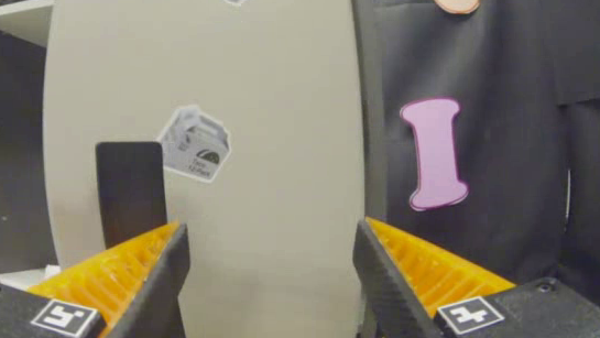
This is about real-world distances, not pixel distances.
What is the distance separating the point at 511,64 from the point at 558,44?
0.181 metres

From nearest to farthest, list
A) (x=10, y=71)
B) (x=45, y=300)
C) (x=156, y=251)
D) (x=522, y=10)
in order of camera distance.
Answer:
(x=45, y=300) → (x=156, y=251) → (x=10, y=71) → (x=522, y=10)

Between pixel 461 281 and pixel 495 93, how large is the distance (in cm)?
91.1

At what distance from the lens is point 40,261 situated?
0.471m

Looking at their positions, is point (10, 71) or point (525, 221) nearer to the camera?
point (10, 71)

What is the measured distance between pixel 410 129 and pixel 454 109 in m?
0.135

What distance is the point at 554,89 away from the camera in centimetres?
80.9

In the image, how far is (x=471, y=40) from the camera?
81.7cm

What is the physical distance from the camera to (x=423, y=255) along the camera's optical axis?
0.124 metres

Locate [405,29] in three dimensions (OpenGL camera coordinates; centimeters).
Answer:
(28.6, 39.4, -82.2)

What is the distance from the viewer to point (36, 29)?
0.374 m

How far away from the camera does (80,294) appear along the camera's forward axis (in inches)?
3.59

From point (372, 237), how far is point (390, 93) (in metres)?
0.753

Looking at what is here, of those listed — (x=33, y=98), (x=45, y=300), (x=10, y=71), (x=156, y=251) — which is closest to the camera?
(x=45, y=300)

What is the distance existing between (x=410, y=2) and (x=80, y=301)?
985mm

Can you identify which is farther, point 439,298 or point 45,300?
point 439,298

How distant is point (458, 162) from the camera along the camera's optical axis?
846 mm

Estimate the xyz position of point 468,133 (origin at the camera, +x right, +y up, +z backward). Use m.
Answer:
(0.438, 0.080, -0.840)

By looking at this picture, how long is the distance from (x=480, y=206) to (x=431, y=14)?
0.599 meters

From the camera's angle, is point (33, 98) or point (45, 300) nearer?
point (45, 300)

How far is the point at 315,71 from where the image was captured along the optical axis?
0.282 m

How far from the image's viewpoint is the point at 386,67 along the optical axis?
0.824 metres

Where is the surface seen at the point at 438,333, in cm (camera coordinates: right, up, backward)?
(3.8, -5.3, -8.1)
